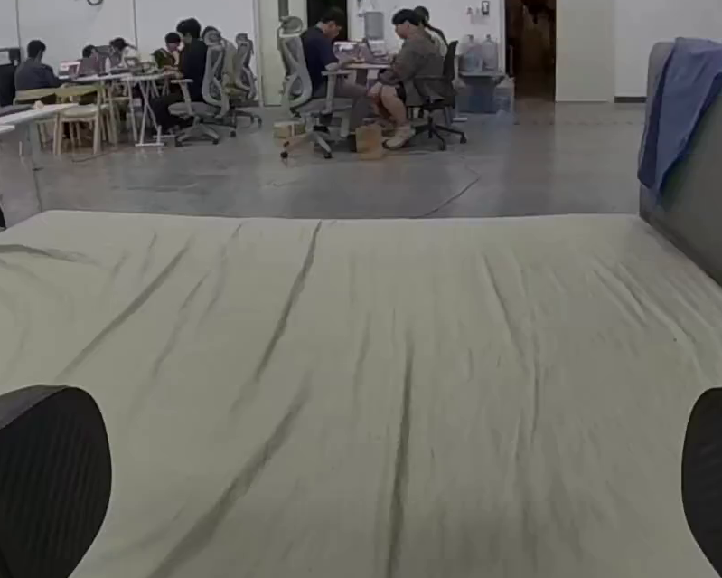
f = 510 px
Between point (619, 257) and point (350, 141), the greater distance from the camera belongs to point (350, 141).
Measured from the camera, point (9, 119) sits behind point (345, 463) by 131 centimeters.
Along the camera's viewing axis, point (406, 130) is 430 centimeters out.
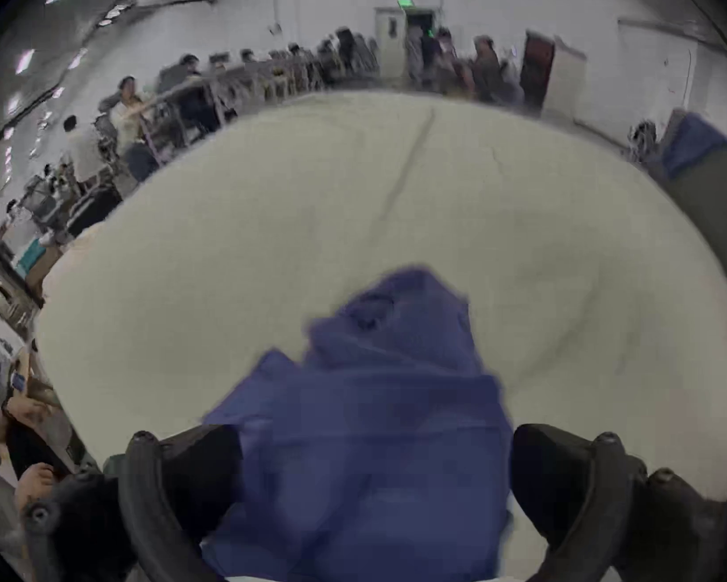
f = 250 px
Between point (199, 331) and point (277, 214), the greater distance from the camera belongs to point (277, 214).
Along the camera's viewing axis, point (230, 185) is 39 centimeters out.
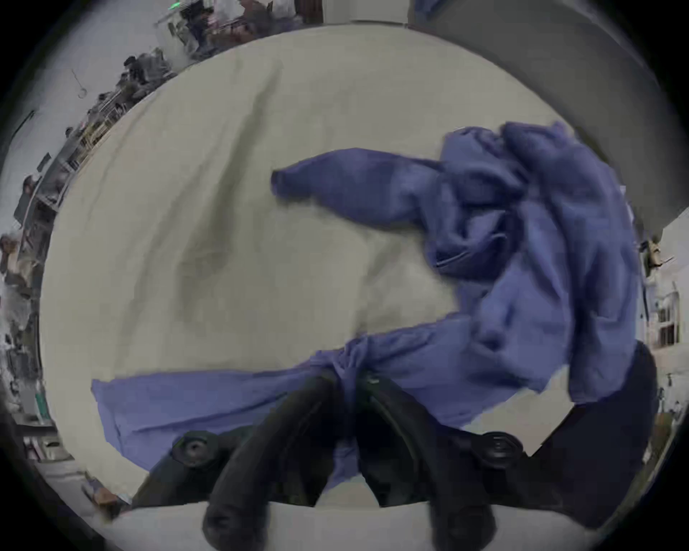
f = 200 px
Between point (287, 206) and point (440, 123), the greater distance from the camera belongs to point (440, 123).
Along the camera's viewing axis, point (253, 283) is 13 centimeters out.
